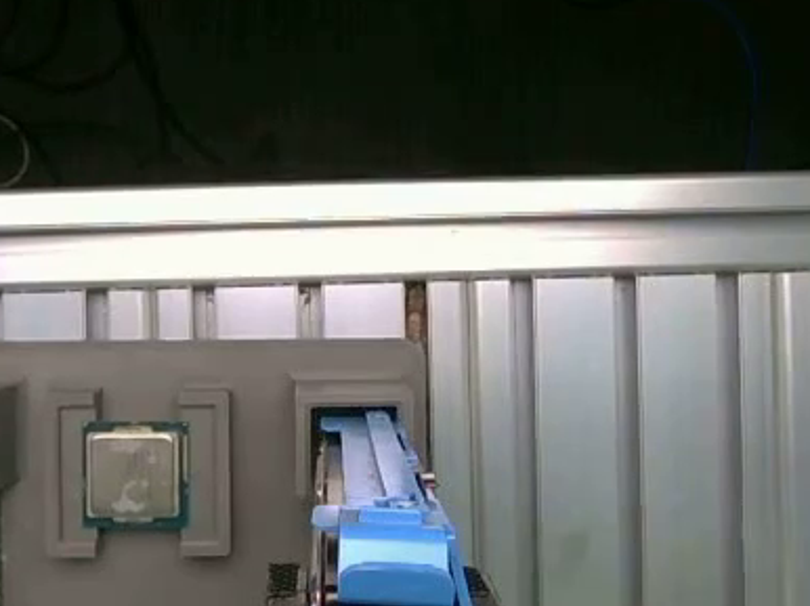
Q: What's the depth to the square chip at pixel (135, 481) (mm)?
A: 290 millimeters.
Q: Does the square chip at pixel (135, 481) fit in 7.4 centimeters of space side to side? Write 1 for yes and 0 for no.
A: 1
